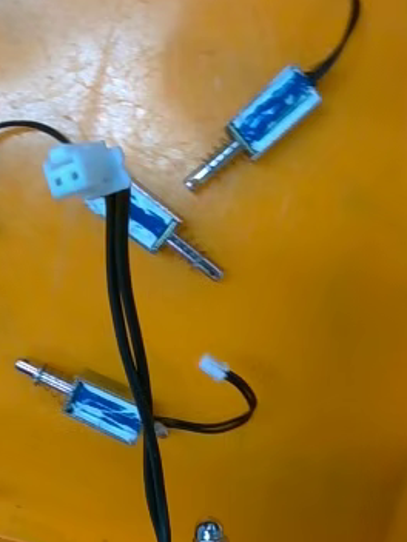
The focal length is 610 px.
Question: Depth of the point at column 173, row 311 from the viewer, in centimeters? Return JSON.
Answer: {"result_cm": 22.6}

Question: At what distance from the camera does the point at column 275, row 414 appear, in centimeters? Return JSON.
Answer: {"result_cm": 23.1}

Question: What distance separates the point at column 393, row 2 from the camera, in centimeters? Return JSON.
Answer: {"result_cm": 21.0}

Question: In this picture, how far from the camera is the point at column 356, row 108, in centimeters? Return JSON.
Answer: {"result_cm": 21.5}

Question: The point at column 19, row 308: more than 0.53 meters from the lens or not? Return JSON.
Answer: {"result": false}

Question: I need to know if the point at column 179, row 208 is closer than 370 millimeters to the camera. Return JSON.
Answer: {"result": true}

